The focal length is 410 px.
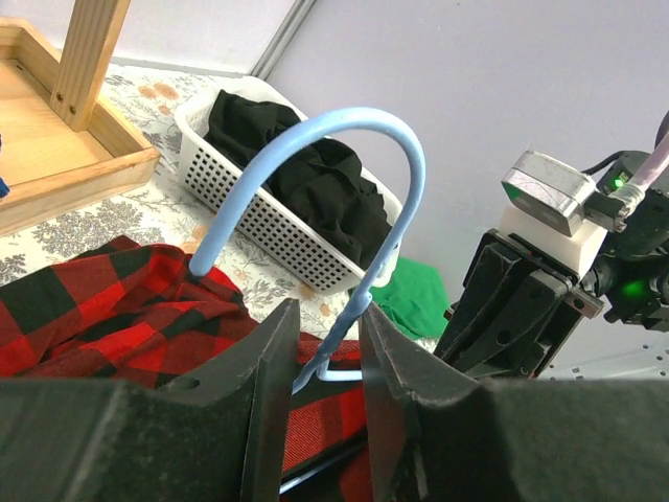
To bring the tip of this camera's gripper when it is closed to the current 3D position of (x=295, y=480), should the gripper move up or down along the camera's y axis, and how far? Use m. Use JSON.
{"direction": "down", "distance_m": 0.101}

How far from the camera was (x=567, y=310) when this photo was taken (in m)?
0.247

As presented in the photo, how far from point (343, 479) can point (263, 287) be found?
350 millimetres

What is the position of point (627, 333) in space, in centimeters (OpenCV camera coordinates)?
(50.3, 13.1, 69.3)

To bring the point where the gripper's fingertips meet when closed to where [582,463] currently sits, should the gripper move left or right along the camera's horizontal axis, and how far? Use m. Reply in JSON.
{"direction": "right", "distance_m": 0.022}

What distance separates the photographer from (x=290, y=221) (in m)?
0.513

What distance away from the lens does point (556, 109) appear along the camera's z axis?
0.688 metres

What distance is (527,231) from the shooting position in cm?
25.1

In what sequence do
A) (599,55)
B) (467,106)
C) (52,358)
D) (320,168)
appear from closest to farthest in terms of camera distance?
(52,358)
(320,168)
(599,55)
(467,106)

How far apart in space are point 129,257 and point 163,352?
3.61 inches

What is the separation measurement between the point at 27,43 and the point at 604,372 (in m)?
0.811

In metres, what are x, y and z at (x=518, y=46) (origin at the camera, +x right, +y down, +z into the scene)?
(0.313, -0.362, 0.690)

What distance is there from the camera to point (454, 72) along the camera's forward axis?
0.751 metres

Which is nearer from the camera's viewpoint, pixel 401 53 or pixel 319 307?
pixel 319 307

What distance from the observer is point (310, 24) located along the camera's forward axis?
862 mm

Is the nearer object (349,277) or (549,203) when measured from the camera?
(549,203)

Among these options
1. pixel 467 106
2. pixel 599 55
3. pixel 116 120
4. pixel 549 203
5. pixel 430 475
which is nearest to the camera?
pixel 430 475

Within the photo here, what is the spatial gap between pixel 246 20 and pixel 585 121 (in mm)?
655

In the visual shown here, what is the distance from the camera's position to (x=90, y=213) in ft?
1.480

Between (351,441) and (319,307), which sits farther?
(319,307)

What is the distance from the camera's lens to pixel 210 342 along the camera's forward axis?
1.195 ft

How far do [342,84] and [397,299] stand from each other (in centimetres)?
48.1

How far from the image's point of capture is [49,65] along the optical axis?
0.486 m

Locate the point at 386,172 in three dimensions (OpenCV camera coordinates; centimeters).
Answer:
(10.5, -18.1, 86.5)

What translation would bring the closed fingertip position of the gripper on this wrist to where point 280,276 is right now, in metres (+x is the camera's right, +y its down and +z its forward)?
(-0.077, 0.010, 0.436)

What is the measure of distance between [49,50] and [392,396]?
2.010ft

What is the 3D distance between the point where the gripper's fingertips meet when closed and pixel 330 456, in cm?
11.7
